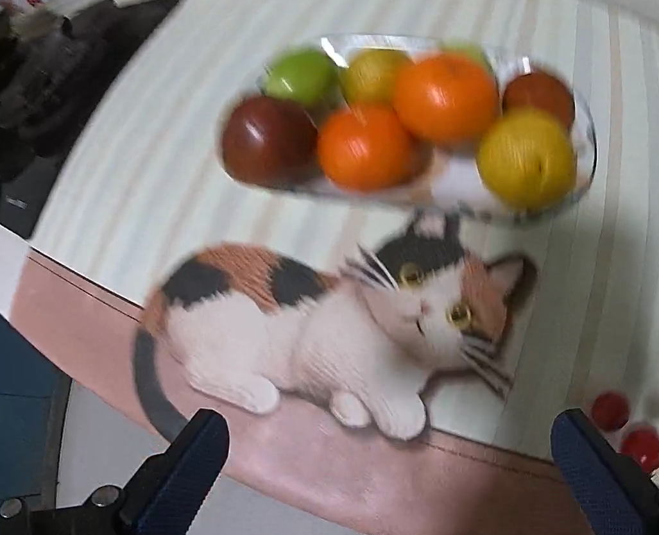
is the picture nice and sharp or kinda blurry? kinda blurry
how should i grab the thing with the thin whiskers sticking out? by the body, avoiding the whiskers
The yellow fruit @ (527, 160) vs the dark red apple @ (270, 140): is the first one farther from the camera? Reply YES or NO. NO
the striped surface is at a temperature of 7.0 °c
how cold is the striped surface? 7.0 °c
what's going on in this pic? a calico cat figure lies on a striped surface below a clear dish of colorful fruit, with dark gripper fingers at the bottom edge.
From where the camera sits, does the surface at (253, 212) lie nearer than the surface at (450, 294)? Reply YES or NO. NO
